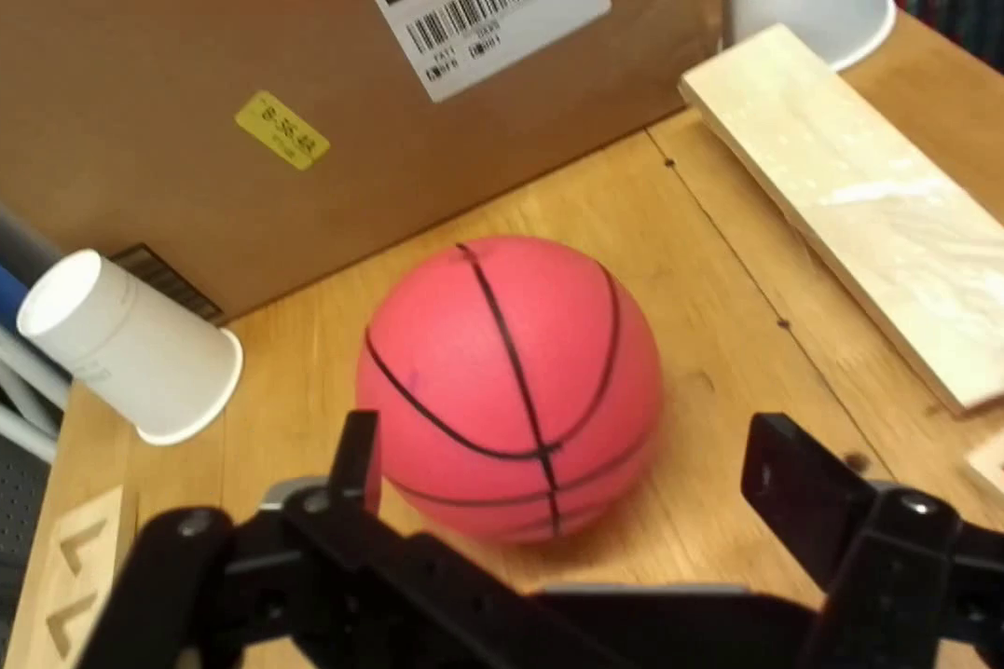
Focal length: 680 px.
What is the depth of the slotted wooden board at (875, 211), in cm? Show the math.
Physical span ~ 5.7 cm
Opposite edges: (822, 257), (933, 163)
Span in the image = sqrt((933 - 822)**2 + (257 - 163)**2) = 145 px
Depth = focal length * physical span / span in the image = 680 * 5.7 / 145 = 26.7 cm
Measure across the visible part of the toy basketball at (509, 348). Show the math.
Physical span ~ 10.3 cm
Opposite edges: (509, 238), (509, 541)
Span in the image = 541 - 238 = 303 px
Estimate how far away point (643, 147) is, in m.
0.40
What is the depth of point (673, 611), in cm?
9.3
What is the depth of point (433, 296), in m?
0.22
